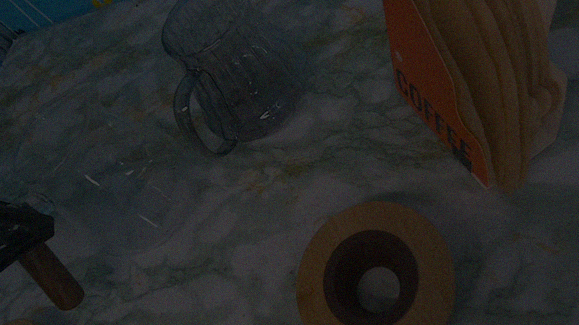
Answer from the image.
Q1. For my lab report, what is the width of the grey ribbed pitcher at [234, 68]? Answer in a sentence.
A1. In reality, the grey ribbed pitcher at [234, 68] is 0.107 meters wide.

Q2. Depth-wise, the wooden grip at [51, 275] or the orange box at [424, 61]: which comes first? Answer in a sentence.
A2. Looking at the wooden grip at [51, 275] and the orange box at [424, 61], the camera sits closer to the orange box.

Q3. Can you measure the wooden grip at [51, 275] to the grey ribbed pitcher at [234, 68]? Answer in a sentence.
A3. Measured point to point, the wooden grip at [51, 275] and the grey ribbed pitcher at [234, 68] are 0.206 meters apart.

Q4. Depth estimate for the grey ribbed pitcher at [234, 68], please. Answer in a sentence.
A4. The range from the camera to the grey ribbed pitcher at [234, 68] is 0.301 meters.

